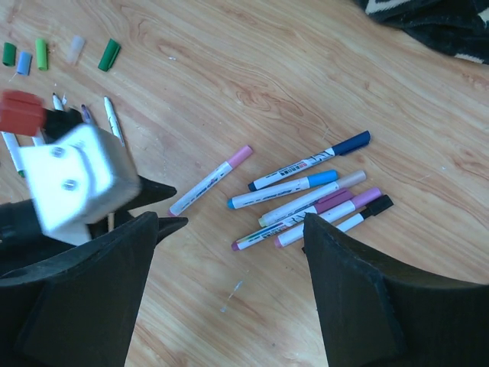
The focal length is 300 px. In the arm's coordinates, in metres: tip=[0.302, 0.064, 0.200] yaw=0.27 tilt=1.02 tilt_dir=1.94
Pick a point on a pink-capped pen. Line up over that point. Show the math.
Pink-capped pen: at (210, 180)
Where the gripper would land: (260, 222)
Gap right in the picture: about -0.057 m
Gap up in the picture: about 0.048 m
Picture right, in the arm's axes = (cos(yaw), sin(yaw)) = (cos(0.27), sin(0.27)) = (0.964, 0.267)
Picture up, in the arm's axes = (-sin(yaw), cos(yaw)) = (-0.267, 0.964)
Move = gap right * picture right + gap up * picture up = -0.057 * (0.964, 0.267) + 0.048 * (-0.267, 0.964) = (-0.068, 0.031) m
Target = tip + move = (0.302, 0.064) + (-0.068, 0.031) = (0.234, 0.095) m
Distance to move = sqrt((-0.068)^2 + 0.031^2) = 0.075 m
Lined up to begin with (within 0.02 m)? 0.075 >= 0.02, so no
